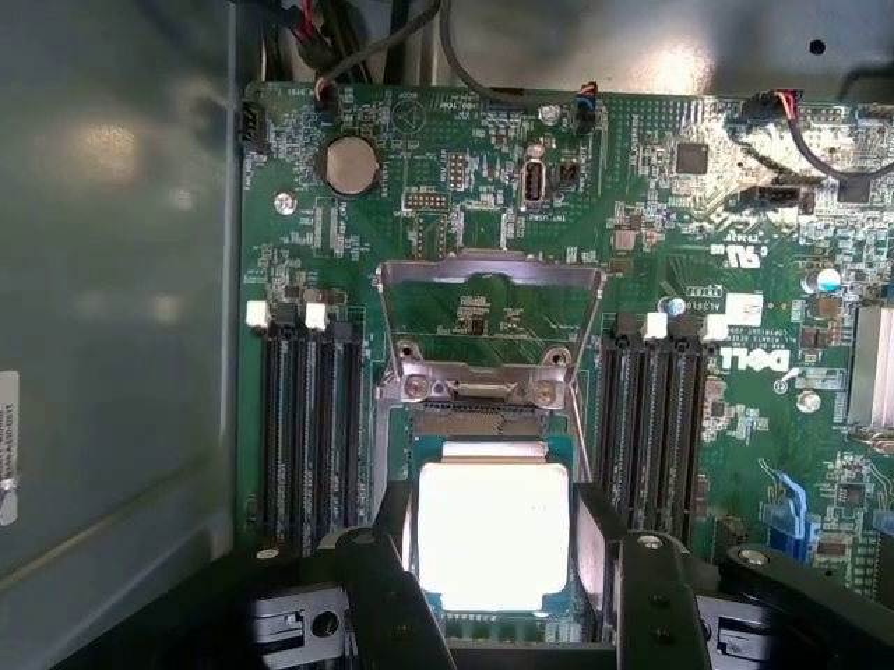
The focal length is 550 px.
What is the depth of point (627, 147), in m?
0.20
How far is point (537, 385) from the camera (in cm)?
19.6
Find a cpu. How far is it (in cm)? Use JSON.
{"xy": [492, 539], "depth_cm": 14.1}
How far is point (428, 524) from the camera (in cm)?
14.2
